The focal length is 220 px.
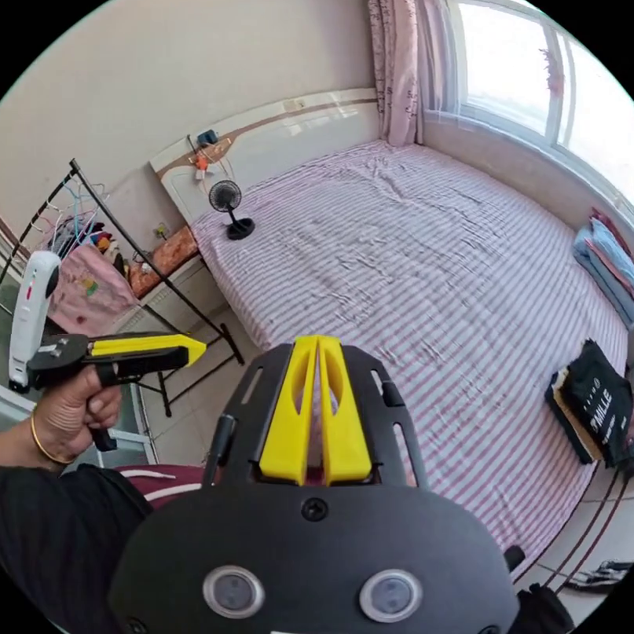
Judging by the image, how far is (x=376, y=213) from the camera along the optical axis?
1236 mm

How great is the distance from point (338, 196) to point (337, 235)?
456mm

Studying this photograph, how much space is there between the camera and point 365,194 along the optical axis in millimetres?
1377

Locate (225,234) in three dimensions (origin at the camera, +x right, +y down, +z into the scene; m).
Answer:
(-0.611, -0.568, 1.371)

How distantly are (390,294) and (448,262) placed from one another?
1.189 feet

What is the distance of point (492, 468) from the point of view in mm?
441

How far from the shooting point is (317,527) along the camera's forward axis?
3.6cm

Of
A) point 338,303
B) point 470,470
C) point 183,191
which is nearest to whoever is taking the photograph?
point 470,470

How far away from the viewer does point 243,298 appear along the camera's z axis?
1.031 m

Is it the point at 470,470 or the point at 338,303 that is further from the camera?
the point at 338,303

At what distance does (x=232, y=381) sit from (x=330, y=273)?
114.5 centimetres

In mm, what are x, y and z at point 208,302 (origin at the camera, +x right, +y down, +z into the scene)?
(-919, -142, 1741)

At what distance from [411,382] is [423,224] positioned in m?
0.914

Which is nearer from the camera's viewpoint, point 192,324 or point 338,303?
point 338,303

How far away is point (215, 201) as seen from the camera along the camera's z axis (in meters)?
1.194

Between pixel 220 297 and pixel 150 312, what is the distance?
0.600 m

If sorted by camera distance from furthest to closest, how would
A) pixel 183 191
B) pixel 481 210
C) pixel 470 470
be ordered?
1. pixel 183 191
2. pixel 481 210
3. pixel 470 470

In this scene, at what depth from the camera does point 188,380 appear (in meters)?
1.654

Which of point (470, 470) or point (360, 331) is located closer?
point (470, 470)

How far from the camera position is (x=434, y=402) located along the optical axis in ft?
2.019

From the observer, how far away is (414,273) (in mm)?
935

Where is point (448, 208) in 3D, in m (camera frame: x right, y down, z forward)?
(0.818, -0.698, 1.163)

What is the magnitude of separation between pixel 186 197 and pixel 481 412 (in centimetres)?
218.0
